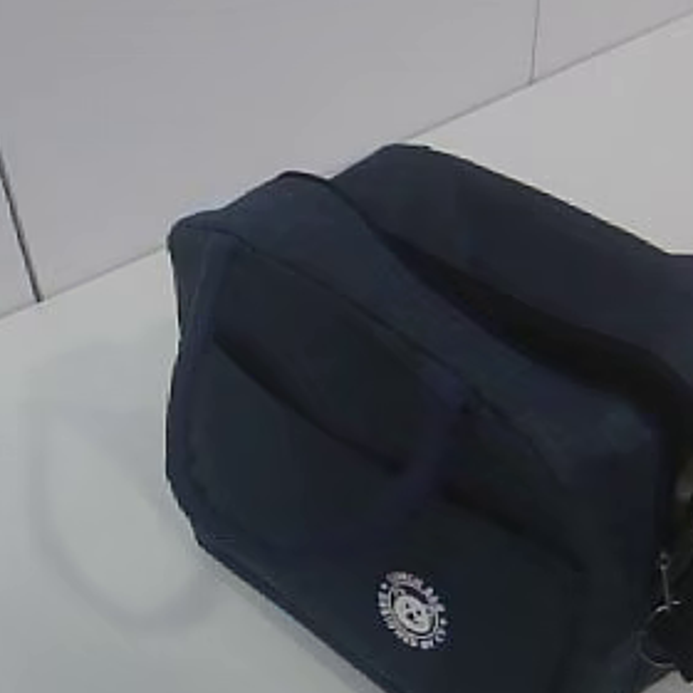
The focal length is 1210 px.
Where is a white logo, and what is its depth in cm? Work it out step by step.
Location: (409, 605)
Edges: (386, 576), (438, 645)
Size in the image = √((438 - 386)² + (645 - 576)²) = 86 px
Physical size ≈ 3.4 cm
Distance from the camera = focal length · physical size / size in the image = 1210 · 3.4 / 86 = 47.8 cm
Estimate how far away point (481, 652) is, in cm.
45.6
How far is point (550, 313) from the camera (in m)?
0.42
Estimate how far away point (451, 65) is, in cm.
83.2
